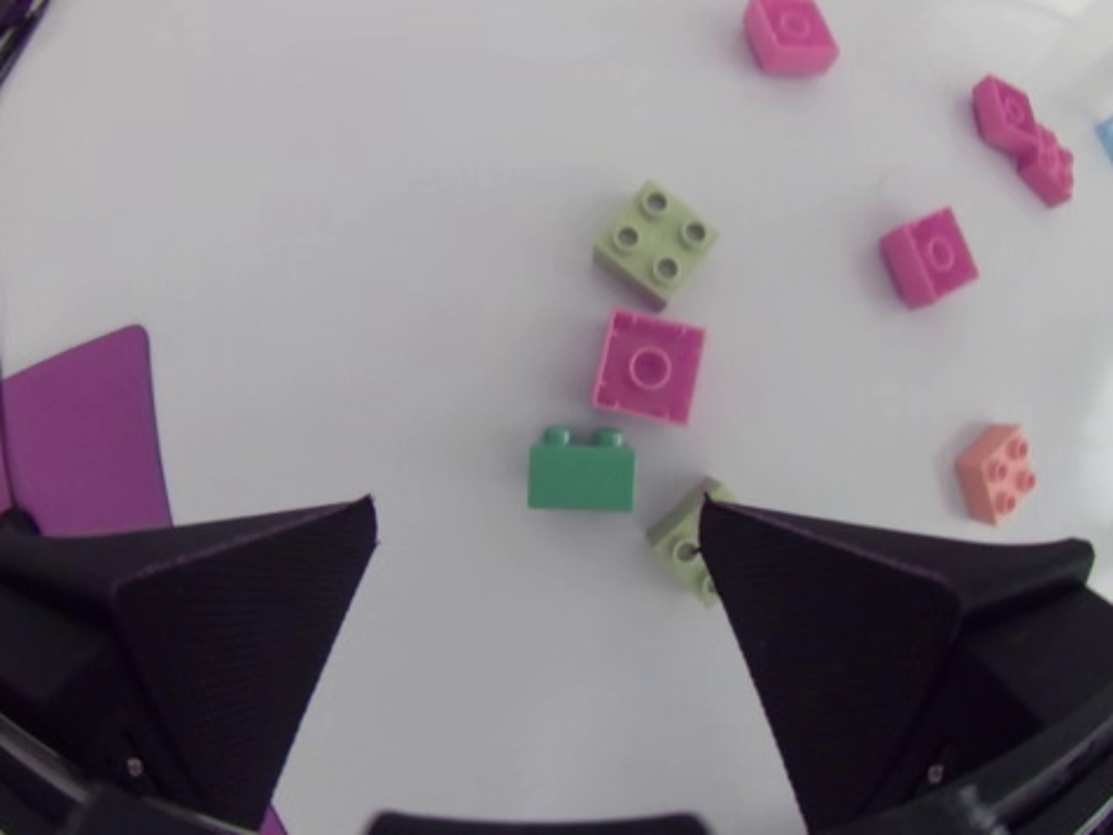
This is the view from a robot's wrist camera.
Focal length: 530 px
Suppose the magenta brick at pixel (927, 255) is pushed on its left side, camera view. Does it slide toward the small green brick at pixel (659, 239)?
no
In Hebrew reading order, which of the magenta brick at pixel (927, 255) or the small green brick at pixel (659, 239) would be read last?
the small green brick
